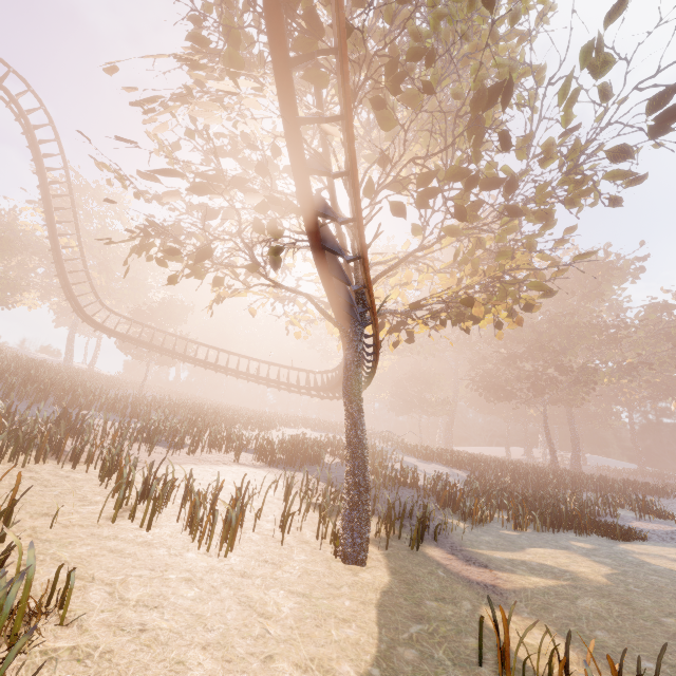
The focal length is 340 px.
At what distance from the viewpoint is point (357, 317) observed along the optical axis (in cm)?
1056

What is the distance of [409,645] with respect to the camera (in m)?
5.54

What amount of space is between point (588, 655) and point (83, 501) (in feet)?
34.8

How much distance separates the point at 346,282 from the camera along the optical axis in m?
8.87

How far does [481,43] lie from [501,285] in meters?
7.25

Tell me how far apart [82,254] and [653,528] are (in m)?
38.7

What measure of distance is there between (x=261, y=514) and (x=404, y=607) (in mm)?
4957

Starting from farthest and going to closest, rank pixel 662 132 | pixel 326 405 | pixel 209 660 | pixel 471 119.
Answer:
1. pixel 326 405
2. pixel 662 132
3. pixel 471 119
4. pixel 209 660

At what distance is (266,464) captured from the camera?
1630 centimetres

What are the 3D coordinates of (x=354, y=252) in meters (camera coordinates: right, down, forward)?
(0.47, -2.45, 9.73)

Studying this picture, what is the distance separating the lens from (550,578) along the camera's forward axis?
9.08m

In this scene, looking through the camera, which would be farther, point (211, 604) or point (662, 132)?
point (662, 132)

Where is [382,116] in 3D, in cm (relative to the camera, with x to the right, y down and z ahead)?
(98, -483, 738)

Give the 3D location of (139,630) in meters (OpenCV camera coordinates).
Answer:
(-2.83, 4.17, 4.82)

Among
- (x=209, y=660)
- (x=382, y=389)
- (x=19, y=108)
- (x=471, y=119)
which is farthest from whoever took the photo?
(x=382, y=389)

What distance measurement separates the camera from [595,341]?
44.7m

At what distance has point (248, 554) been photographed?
25.1 feet

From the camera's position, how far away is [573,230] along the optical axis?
14.6m

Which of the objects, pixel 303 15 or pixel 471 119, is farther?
pixel 471 119

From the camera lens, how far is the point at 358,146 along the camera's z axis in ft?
44.1

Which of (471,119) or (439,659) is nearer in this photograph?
(439,659)

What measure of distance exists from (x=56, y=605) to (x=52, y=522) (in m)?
3.00

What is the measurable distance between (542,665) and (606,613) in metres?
3.18
